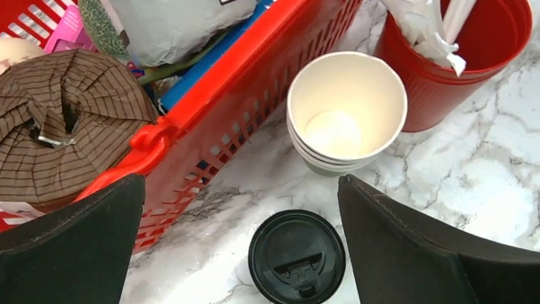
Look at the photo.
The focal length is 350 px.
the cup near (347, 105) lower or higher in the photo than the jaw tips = Higher.
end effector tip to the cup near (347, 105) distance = 203 mm.
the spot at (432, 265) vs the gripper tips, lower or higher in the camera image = Lower.
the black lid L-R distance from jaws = 49 mm right.
